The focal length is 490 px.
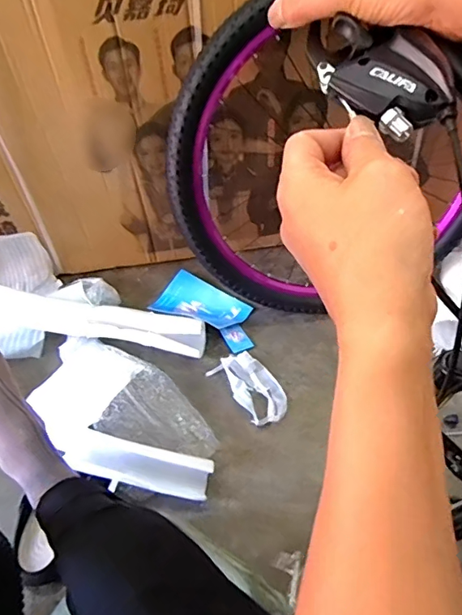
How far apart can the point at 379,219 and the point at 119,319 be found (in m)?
0.872

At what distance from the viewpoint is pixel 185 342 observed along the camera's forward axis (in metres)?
1.032

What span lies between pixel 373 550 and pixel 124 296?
1096 mm

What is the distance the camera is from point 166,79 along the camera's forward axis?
34.88 inches

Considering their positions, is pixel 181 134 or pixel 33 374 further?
pixel 33 374

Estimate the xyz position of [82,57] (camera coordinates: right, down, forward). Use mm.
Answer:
(-253, -424, 838)

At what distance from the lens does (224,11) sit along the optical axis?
2.690 feet

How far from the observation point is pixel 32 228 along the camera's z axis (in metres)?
1.119

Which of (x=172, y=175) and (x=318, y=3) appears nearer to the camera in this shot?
(x=318, y=3)

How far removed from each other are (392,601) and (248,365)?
84.9cm

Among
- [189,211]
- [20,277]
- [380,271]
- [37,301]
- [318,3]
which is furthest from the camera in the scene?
[20,277]

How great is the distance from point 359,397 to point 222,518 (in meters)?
0.711

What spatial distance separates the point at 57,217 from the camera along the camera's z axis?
1.104 meters

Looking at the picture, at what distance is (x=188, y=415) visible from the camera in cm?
97.4

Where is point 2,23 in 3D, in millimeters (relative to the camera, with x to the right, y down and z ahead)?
(-368, -457, 792)

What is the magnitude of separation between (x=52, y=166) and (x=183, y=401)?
1.788ft

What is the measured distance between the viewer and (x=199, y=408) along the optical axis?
998 mm

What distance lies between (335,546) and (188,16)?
2.778 ft

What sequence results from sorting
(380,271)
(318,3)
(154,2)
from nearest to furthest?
(380,271) → (318,3) → (154,2)

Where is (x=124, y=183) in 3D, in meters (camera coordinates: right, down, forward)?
(-0.224, -0.261, 1.038)

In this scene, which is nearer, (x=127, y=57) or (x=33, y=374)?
(x=127, y=57)

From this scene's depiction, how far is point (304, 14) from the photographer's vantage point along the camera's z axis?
12.44 inches

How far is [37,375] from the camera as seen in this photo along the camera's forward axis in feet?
3.581
